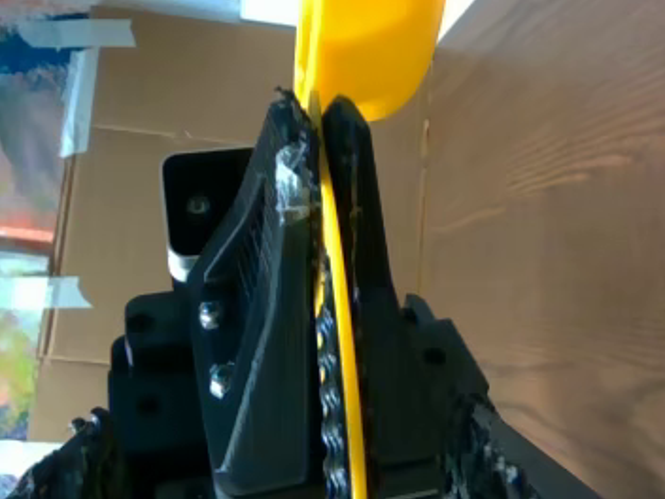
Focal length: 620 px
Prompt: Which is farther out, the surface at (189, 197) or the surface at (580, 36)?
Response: surface at (580, 36)

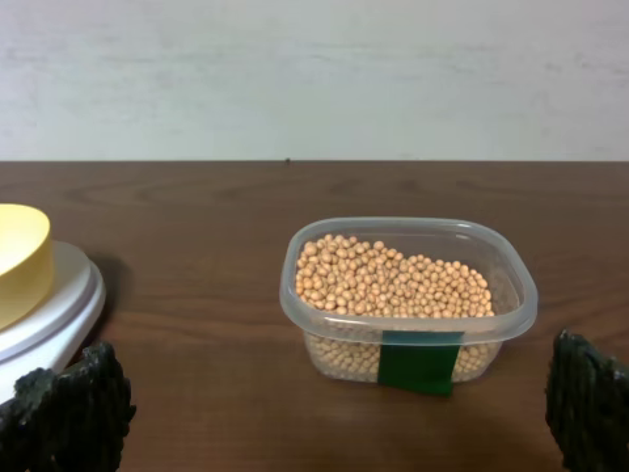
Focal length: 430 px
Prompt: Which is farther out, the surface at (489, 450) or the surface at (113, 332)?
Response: surface at (113, 332)

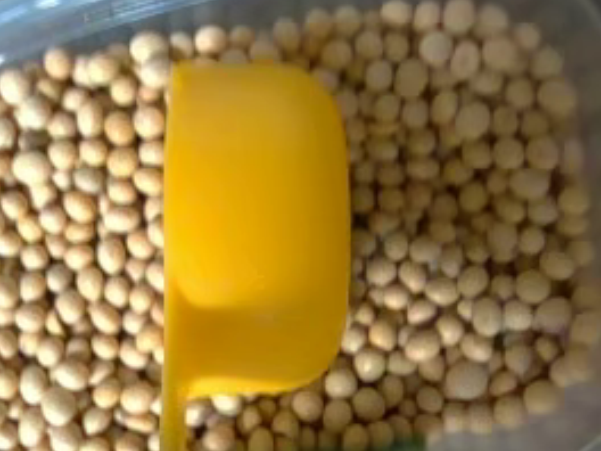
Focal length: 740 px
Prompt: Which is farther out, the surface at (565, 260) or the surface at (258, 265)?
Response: surface at (565, 260)

